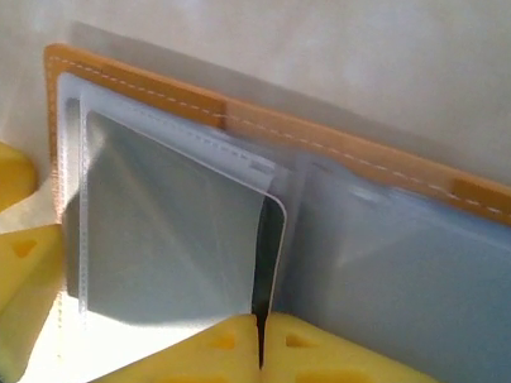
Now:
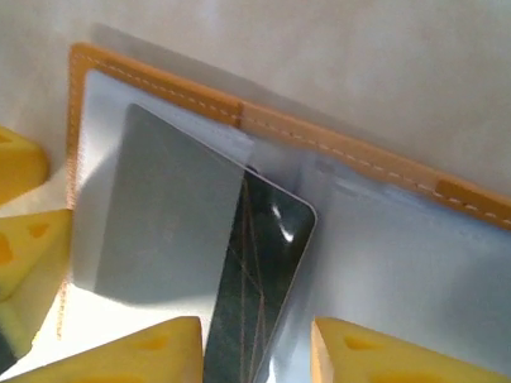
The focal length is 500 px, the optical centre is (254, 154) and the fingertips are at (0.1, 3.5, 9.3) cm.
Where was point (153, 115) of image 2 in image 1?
[130, 119]
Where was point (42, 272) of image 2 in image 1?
[29, 294]
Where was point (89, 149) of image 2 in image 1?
[69, 158]
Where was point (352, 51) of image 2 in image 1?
[351, 34]
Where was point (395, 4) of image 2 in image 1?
out of view
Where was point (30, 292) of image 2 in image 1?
[17, 317]
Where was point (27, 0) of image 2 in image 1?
out of view
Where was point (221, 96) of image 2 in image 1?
[205, 94]
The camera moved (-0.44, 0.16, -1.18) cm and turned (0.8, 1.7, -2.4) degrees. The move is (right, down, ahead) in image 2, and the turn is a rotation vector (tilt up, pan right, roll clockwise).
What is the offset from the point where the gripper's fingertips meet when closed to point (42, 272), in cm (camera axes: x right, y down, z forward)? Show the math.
Match in image 1: (29, 294)
Lens distortion: small
Without the rotation = (29, 294) rotated by (-0.8, -1.7, 2.4) degrees = (4, 294)
Shift in x = 4 − 42 = -38 px
Pixels from centre = 4 − 254 = -250 px
Depth = (focal length × move right − pixels from centre × move ahead) / shift = (500 × (-0.44) − (-250) × (-1.18)) / (-38) = (-220 − 295) / (-38) = -515 / (-38) = 13.6 cm
Right of the camera = (x − centre x) × depth / focal length = (42 − 254) × 13.6 / 500 = -5.8 cm
Down from the camera = (y − centre y) × depth / focal length = (272 − 154) × 13.6 / 500 = 3.2 cm
Offset = (right, down, depth) − fingertips = (-5.8, 3.2, 13.6) − (0.1, 3.5, 9.3) = (-5.9, -0.3, 4.3) cm
Between the fingers? no
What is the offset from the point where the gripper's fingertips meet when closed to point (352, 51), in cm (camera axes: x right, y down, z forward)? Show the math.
Match in image 1: (351, 34)
Lens distortion: small
Without the rotation = (351, 34) rotated by (-0.8, -1.7, 2.4) degrees = (340, 46)
Shift in x = 340 − 352 = -12 px
Pixels from centre = 340 − 254 = 86 px
Depth = (focal length × move right − pixels from centre × move ahead) / shift = (500 × (-0.44) − 86 × (-1.18)) / (-12) = (-220 − (-101.48)) / (-12) = -118.52 / (-12) = 9.9 cm
Right of the camera = (x − centre x) × depth / focal length = (352 − 254) × 9.9 / 500 = 1.9 cm
Down from the camera = (y − centre y) × depth / focal length = (51 − 154) × 9.9 / 500 = -2.0 cm
Offset = (right, down, depth) − fingertips = (1.9, -2.0, 9.9) − (0.1, 3.5, 9.3) = (1.8, -5.5, 0.6) cm
Between the fingers? no
